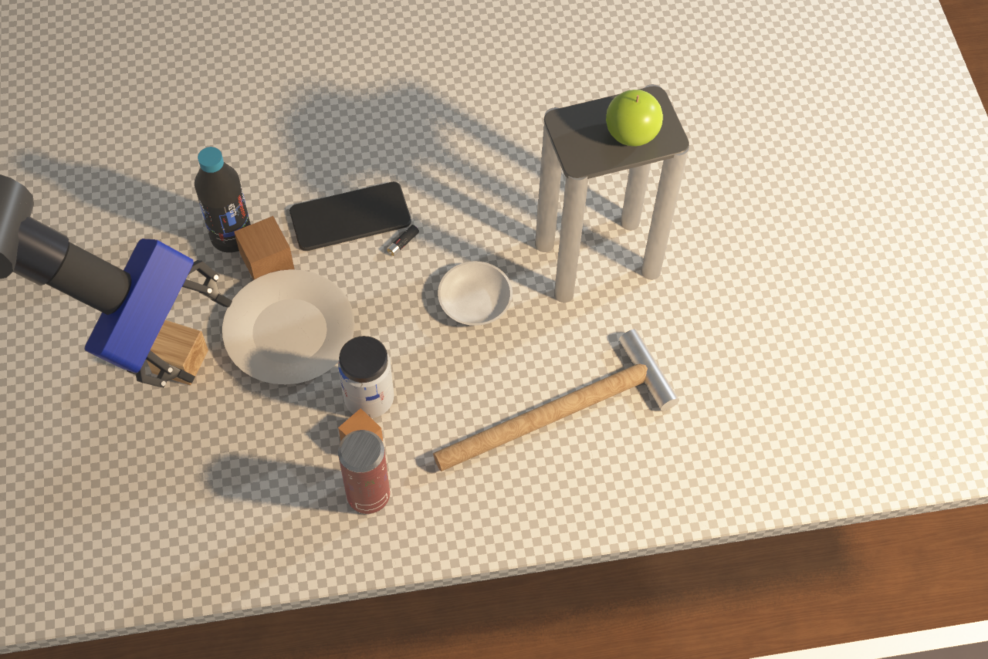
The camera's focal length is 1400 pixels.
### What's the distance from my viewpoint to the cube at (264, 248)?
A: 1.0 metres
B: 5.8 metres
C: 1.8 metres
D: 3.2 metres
C

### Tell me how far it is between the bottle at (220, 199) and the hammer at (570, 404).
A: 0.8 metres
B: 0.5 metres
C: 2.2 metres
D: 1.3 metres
B

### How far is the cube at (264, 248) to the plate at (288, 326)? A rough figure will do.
0.1 metres

